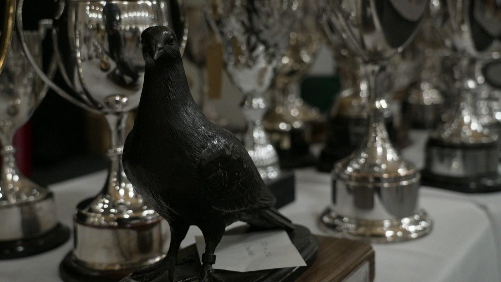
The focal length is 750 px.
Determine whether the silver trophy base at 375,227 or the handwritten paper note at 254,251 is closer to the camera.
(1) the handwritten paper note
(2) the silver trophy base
(1)

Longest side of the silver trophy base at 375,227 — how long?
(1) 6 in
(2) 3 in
(1)

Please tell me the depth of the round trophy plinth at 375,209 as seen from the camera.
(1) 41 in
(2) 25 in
(1)

